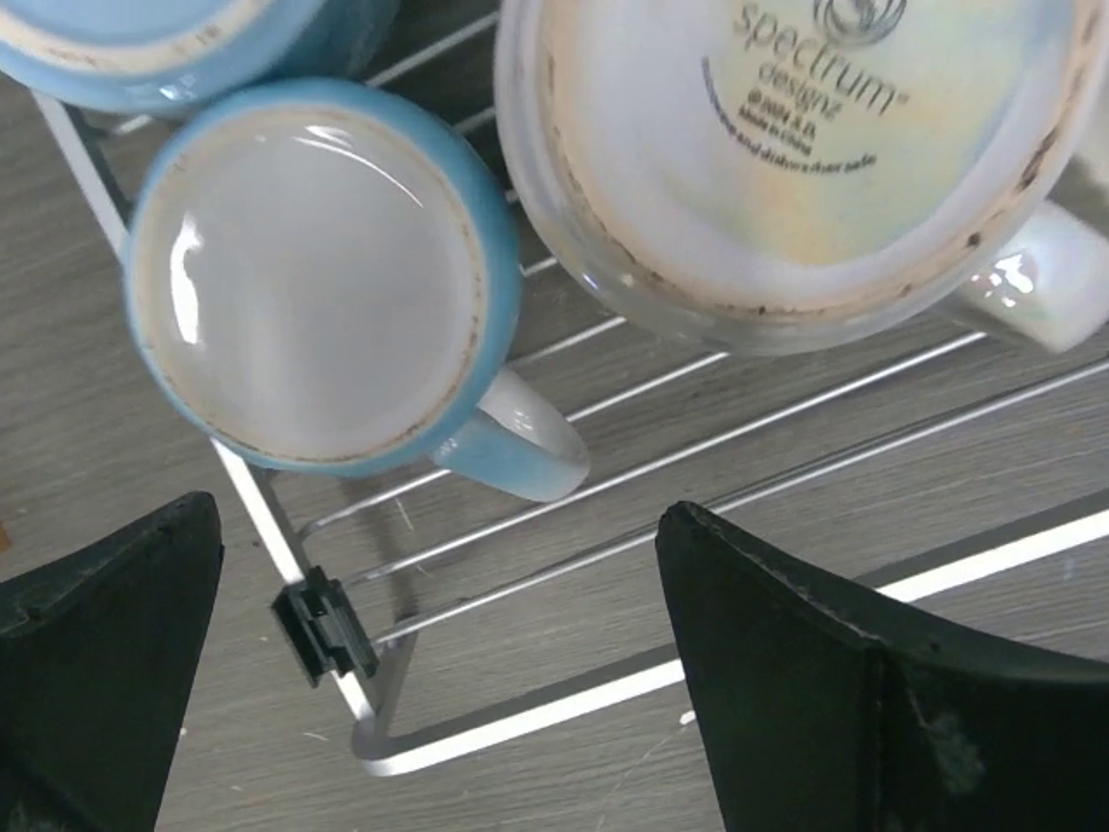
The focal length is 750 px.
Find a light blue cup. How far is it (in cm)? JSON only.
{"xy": [324, 278], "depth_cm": 14.6}
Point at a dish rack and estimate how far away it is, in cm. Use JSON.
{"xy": [361, 659], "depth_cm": 22.2}
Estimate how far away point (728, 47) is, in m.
0.105
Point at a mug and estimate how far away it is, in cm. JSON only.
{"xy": [784, 156], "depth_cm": 10.8}
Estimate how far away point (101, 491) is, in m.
0.310
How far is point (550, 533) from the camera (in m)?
0.295
